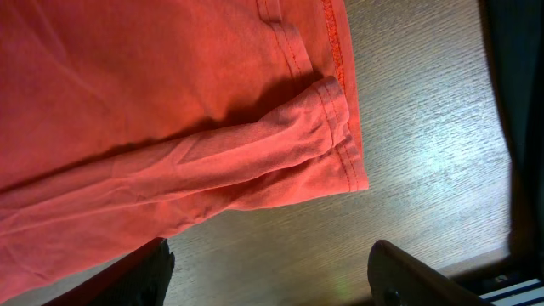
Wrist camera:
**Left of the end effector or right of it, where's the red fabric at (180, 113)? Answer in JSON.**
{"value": "left"}

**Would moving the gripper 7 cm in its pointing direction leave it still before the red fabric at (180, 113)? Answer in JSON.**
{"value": true}

